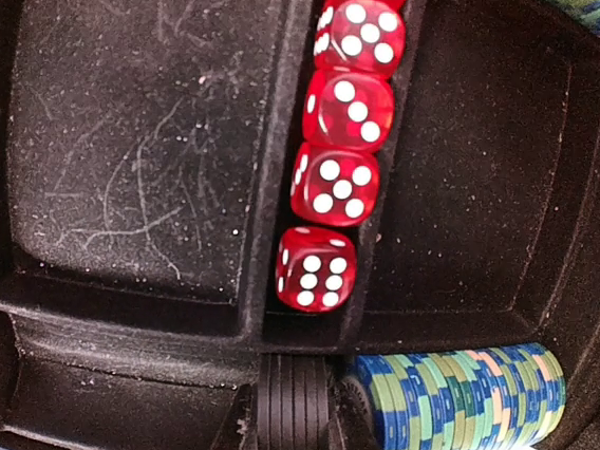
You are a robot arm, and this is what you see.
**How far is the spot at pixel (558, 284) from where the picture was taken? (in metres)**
0.096 metres

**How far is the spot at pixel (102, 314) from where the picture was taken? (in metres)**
0.077 metres

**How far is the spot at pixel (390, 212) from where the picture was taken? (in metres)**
0.092 metres

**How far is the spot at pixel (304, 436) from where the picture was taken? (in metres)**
0.070 metres

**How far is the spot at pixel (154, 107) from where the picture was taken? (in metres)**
0.074 metres

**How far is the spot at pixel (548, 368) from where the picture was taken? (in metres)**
0.090 metres

